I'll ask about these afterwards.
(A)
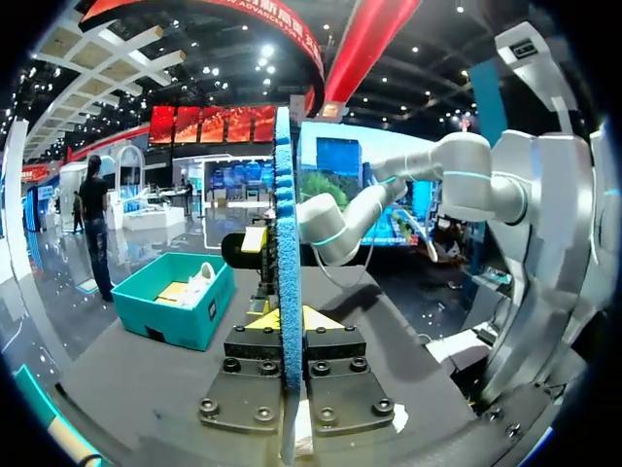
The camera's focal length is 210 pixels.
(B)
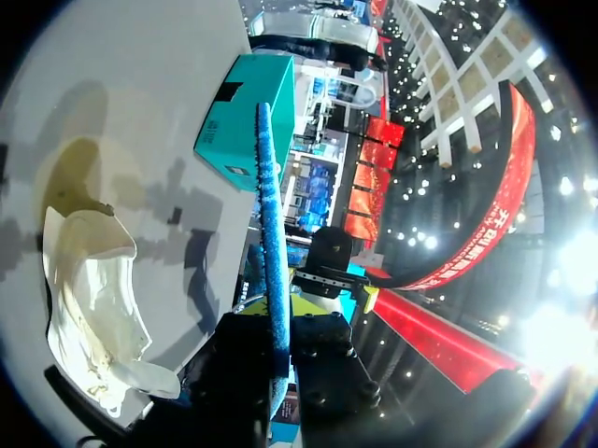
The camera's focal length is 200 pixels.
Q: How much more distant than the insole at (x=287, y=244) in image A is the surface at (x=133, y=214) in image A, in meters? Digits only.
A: 3.90
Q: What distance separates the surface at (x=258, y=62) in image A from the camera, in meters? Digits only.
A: 4.07
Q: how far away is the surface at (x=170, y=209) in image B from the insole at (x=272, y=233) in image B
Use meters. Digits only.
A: 0.34
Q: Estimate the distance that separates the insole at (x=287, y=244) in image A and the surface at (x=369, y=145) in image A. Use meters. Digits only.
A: 2.45
